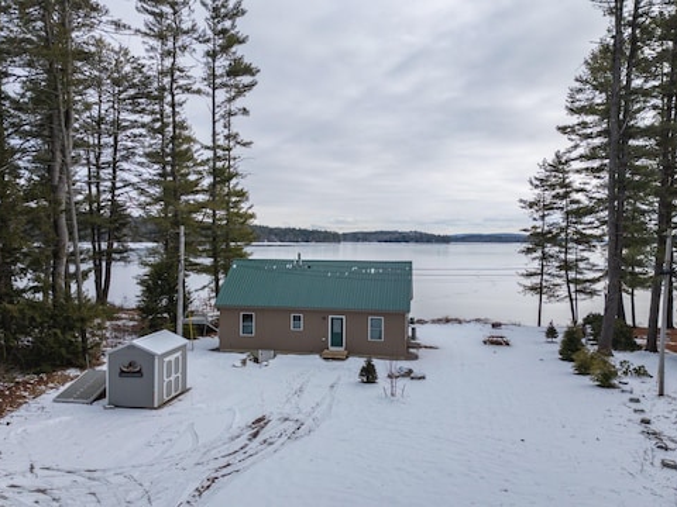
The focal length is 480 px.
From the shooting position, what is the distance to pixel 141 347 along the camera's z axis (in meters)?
11.4

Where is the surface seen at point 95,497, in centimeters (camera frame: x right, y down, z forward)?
(-379, 380, 721)

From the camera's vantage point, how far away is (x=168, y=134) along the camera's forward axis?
2143cm

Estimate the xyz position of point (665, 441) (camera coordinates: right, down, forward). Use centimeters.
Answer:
(641, 372, 984)

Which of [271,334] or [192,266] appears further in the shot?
[192,266]

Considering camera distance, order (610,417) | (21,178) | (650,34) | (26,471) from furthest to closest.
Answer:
(650,34), (21,178), (610,417), (26,471)

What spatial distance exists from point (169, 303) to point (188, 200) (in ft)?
16.2

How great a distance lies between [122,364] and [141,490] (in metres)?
4.70

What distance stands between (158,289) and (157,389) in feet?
27.1

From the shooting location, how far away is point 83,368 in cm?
1431

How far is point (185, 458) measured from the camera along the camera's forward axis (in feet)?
28.7

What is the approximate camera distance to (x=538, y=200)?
28.2 metres

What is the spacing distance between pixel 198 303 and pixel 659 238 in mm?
23309

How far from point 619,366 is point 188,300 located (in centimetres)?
1645

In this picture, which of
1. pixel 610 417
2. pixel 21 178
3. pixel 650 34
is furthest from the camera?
pixel 650 34

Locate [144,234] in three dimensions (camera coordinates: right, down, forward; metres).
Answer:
(-9.68, -0.94, 23.25)

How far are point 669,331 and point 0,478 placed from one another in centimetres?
2729

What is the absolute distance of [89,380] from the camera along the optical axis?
40.1ft

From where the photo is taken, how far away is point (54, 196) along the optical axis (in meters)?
13.9

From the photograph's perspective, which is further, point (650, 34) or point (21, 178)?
point (650, 34)

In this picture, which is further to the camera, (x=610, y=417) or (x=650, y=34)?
(x=650, y=34)

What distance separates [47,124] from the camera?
13582mm

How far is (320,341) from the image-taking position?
18318mm
